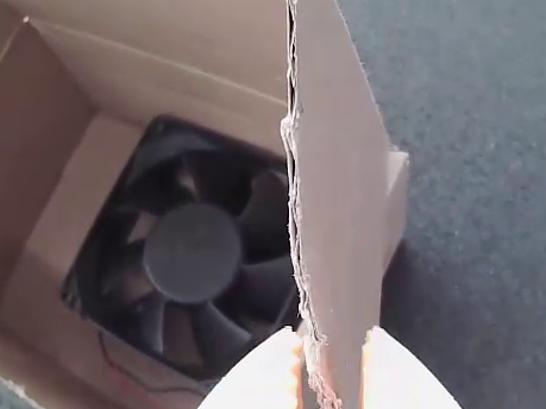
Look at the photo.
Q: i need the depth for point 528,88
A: 0.294 m
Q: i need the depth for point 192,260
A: 0.256 m
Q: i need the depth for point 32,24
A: 0.249 m
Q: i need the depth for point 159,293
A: 0.260 m
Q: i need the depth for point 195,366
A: 0.251 m
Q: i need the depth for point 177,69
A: 0.226 m
